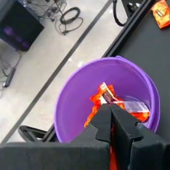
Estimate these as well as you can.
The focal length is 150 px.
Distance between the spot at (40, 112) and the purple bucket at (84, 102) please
4.6 ft
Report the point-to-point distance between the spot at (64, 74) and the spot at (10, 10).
About 3.7 ft.
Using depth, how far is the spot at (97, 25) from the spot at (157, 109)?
They're about 5.5 ft apart.
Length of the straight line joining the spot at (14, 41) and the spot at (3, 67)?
Just about 1.6 ft.
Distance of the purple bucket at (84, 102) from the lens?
It's roughly 0.9 ft from the lens.
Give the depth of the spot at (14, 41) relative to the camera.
Close to 7.0 ft.
